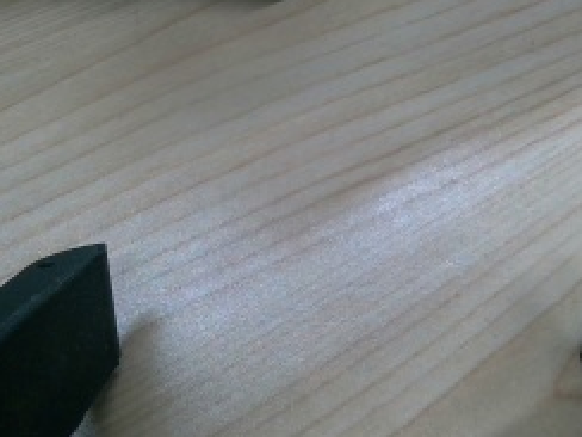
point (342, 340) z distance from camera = 104 mm.
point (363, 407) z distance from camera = 98 mm.
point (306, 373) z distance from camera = 101 mm.
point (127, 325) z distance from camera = 102 mm.
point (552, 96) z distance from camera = 133 mm.
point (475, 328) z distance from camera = 104 mm.
